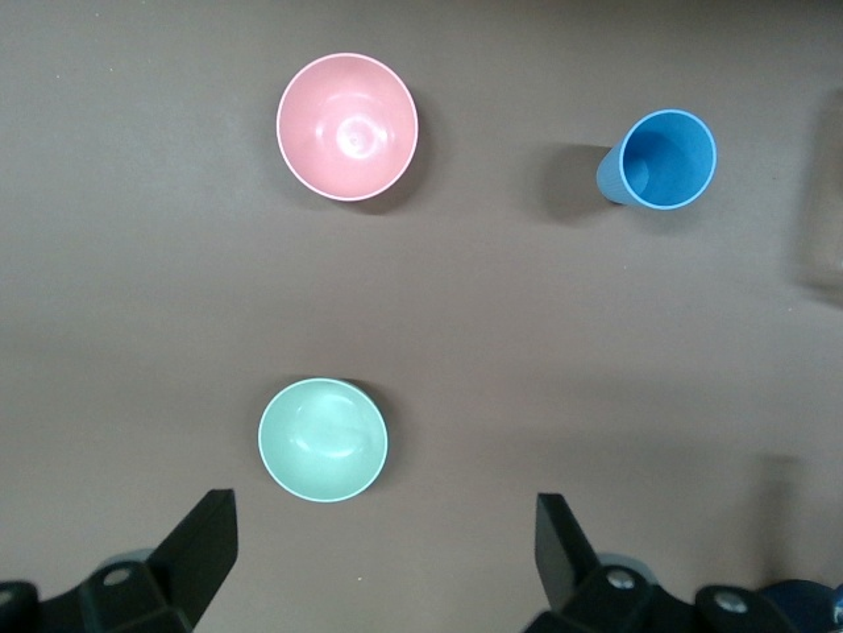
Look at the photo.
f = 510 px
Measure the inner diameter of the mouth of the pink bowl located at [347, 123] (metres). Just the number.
0.125
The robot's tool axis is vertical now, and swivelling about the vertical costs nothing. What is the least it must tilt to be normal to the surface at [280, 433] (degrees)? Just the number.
47
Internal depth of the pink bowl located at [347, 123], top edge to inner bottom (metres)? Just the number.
0.039
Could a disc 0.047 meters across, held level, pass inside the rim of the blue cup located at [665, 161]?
Yep.
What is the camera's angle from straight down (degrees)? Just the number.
8
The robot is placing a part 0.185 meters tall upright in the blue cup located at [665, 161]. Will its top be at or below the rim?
Nope.
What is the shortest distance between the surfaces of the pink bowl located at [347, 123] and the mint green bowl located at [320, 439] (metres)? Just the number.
0.192
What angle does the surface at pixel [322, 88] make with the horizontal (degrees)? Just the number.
51
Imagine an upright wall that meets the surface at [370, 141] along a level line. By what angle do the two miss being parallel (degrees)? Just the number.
84
